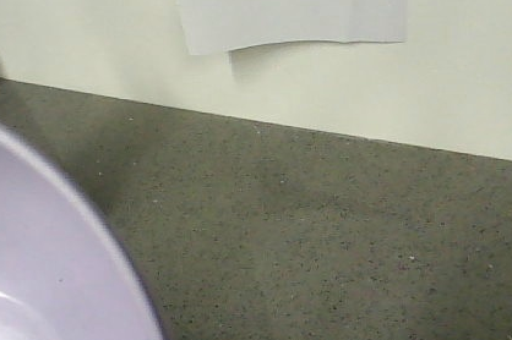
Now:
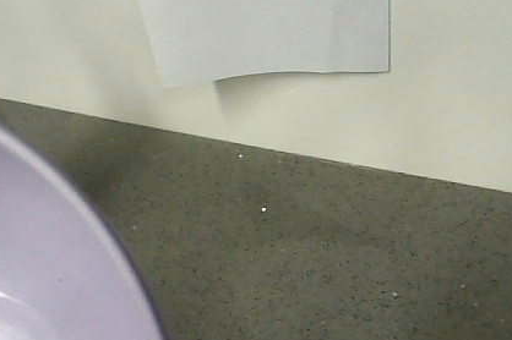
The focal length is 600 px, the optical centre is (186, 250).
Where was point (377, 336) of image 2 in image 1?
[395, 297]
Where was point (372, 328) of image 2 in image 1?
[391, 289]
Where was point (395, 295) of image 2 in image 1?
[412, 258]
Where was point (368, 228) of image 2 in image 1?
[384, 197]
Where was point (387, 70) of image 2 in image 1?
[404, 40]
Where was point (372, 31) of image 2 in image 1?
[391, 3]
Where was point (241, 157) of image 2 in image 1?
[259, 133]
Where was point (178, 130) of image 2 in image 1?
[196, 108]
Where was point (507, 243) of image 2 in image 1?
out of view
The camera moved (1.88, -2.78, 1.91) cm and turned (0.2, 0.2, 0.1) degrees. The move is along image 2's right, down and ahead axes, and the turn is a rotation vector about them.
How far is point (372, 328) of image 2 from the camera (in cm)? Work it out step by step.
In image 1: (391, 289)
Lens distortion: small
Corrected for the turn = (391, 289) rotated by (-0.2, -0.2, -0.1) degrees = (389, 291)
Parallax in y = 291 - 328 = -37 px
Pixels from centre = 291 - 250 = 41 px
Depth = (focal length * move down - pixels from centre * move ahead) / parallax = (600 * (-2.78) - 41 * 1.91) / (-37) = (-1668 - 78.31) / (-37) = -1746.31 / (-37) = 47.2 cm
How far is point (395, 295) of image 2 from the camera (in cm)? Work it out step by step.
In image 1: (412, 258)
Lens distortion: small
Corrected for the turn = (412, 258) rotated by (-0.2, -0.2, -0.1) degrees = (410, 260)
Parallax in y = 260 - 295 = -35 px
Pixels from centre = 260 - 250 = 10 px
Depth = (focal length * move down - pixels from centre * move ahead) / parallax = (600 * (-2.78) - 10 * 1.91) / (-35) = (-1668 - 19.1) / (-35) = -1687.1 / (-35) = 48.2 cm
